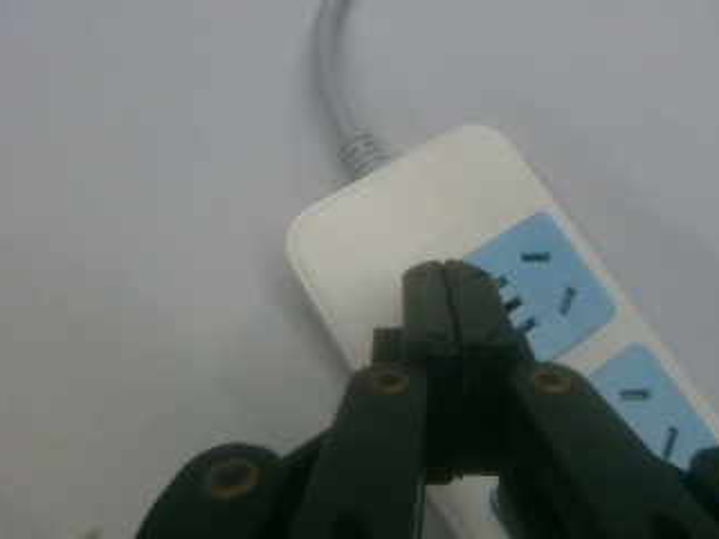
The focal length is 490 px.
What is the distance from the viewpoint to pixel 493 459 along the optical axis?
7.8cm

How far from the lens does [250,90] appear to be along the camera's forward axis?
0.171 m

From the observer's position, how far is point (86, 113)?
0.168 metres

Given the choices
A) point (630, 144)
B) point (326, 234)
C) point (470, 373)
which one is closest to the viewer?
point (470, 373)

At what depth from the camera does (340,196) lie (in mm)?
131

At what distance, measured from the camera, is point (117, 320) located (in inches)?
5.91

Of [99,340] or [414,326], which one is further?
[99,340]

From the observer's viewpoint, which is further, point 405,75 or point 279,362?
point 405,75

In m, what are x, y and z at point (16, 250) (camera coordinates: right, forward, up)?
(-0.103, 0.155, 0.006)

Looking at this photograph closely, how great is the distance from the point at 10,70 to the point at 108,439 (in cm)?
12.6

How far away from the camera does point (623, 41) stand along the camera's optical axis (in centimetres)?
18.1

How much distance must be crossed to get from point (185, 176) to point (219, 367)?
6.3 cm

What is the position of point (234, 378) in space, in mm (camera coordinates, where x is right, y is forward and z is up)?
(-36, 146, -32)

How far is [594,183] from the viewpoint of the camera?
0.165 m

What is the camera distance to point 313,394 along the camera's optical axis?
0.476 ft

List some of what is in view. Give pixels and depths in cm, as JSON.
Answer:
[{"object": "white power strip", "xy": [407, 239], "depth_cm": 12.7}]

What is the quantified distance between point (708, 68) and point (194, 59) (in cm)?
19.4

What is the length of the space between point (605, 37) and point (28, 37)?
208 millimetres
